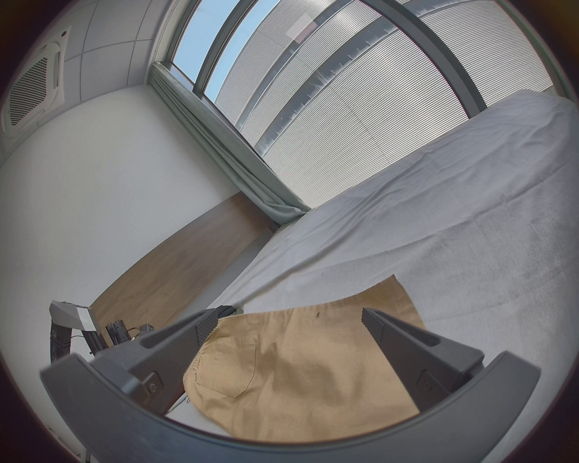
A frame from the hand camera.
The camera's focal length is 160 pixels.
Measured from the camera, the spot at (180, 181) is 102 centimetres away.
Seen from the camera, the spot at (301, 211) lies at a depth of 114 centimetres.
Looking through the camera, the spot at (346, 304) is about 22 centimetres away.
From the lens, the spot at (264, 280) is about 57 centimetres away.
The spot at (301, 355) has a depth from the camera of 17 centimetres.
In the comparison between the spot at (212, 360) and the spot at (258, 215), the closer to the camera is the spot at (212, 360).
